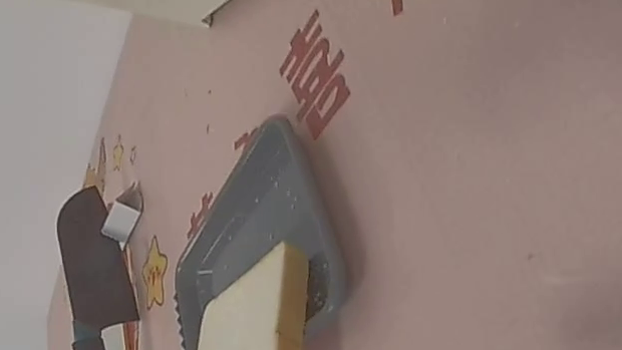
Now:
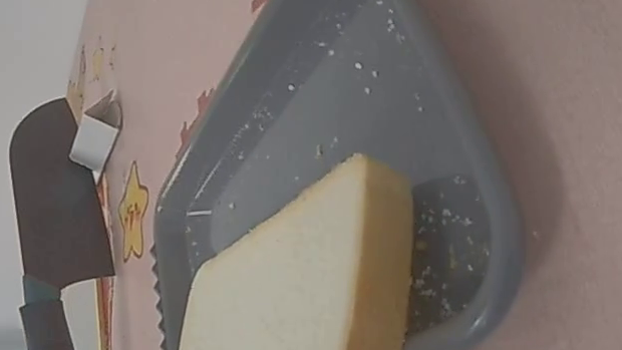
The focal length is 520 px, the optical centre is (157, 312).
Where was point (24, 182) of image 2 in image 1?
[69, 249]
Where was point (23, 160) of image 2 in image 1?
[67, 233]
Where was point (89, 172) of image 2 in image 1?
[117, 243]
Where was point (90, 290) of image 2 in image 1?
[120, 332]
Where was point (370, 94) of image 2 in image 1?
[294, 209]
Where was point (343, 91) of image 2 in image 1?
[282, 206]
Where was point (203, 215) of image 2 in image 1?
[207, 273]
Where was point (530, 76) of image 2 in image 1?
[355, 205]
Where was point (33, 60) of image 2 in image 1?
[57, 148]
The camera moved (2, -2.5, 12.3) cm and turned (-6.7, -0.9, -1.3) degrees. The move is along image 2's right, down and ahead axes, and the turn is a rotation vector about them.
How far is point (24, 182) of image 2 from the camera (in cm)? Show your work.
Same point in image 1: (69, 249)
Lens distortion: small
Corrected for the turn = (69, 249) rotated by (6.7, 0.9, 1.3) degrees = (78, 184)
Shift in x = 78 - 24 = 54 px
Pixels from centre = 78 - 157 = -79 px
Depth = (focal length * move right - pixels from centre * move ahead) / shift = (520 * 2 - (-79) * 12.3) / 54 = (1040 - (-971.7)) / 54 = 2011.7 / 54 = 37.3 cm
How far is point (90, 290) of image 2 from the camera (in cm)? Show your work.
Same point in image 1: (120, 332)
Lens distortion: small
Corrected for the turn = (120, 332) rotated by (6.7, 0.9, 1.3) degrees = (128, 270)
Shift in x = 128 - 90 = 38 px
Pixels from centre = 128 - 157 = -29 px
Depth = (focal length * move right - pixels from centre * move ahead) / shift = (520 * 2 - (-29) * 12.3) / 38 = (1040 - (-356.7)) / 38 = 1396.7 / 38 = 36.8 cm
